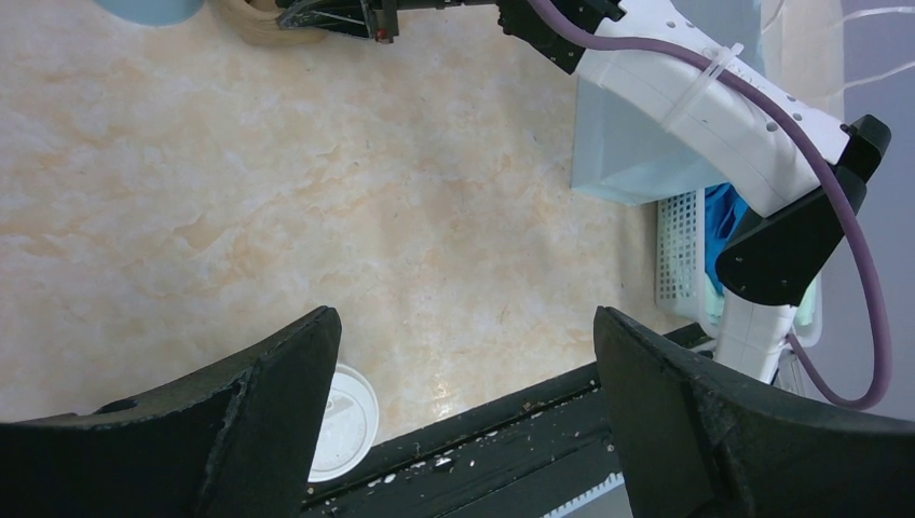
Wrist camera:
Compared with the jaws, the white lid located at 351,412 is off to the left.
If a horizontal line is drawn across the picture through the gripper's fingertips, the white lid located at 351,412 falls below it.
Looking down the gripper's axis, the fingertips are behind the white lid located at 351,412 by 59 mm.
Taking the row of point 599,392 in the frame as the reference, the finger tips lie above it.
